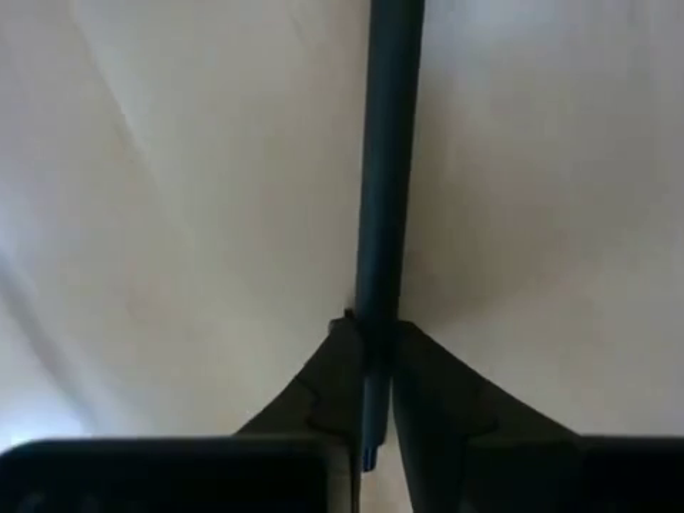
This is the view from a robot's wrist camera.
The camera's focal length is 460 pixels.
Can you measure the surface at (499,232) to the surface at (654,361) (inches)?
Best guess: 2 inches.
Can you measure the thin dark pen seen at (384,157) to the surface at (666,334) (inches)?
Best guess: 3 inches.
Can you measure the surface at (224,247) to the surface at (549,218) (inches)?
Best guess: 3 inches.
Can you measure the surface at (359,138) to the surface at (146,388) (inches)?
Best guess: 3 inches.
